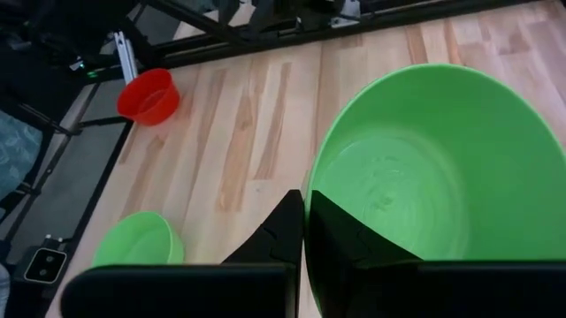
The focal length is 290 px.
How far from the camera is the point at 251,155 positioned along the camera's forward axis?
440mm

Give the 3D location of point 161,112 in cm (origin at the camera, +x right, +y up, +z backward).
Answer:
(-22.0, 8.2, -52.7)

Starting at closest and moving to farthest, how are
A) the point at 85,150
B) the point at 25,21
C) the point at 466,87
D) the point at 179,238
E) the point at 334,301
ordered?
the point at 334,301, the point at 466,87, the point at 179,238, the point at 25,21, the point at 85,150

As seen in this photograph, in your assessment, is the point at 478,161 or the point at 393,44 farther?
the point at 393,44

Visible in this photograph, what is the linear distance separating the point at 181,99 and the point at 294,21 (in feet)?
0.866

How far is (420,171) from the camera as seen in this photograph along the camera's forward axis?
0.493 feet

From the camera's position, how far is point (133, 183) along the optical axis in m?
0.486

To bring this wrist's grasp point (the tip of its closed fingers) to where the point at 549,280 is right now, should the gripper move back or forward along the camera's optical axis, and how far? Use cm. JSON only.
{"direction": "back", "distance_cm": 7.4}

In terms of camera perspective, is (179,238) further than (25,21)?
No

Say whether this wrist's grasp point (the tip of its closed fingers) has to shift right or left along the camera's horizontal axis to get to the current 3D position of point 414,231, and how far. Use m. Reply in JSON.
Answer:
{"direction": "right", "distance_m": 0.057}

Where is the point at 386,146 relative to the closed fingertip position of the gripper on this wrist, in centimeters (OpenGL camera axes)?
(4.3, 2.4, -3.8)

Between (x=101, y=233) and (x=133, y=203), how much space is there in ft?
0.217

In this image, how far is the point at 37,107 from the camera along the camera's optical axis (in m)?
2.066

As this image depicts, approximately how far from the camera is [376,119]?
5.51 inches

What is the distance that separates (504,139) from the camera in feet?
0.442

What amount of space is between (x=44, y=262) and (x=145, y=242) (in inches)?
5.72

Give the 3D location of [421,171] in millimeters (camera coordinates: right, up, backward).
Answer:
(73, -7, -150)

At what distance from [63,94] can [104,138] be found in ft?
2.198

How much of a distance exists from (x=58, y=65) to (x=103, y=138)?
1.520 m

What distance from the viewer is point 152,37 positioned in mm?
641

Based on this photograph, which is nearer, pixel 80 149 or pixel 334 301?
pixel 334 301

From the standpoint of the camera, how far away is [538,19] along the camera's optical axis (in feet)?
1.328

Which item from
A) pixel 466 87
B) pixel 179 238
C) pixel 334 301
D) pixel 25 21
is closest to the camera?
pixel 334 301

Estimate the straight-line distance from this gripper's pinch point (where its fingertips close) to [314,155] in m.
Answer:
0.300

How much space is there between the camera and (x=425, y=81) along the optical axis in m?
0.129

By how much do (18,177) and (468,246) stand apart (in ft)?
8.113

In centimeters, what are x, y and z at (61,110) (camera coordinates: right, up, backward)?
(-171.4, 36.4, -222.8)
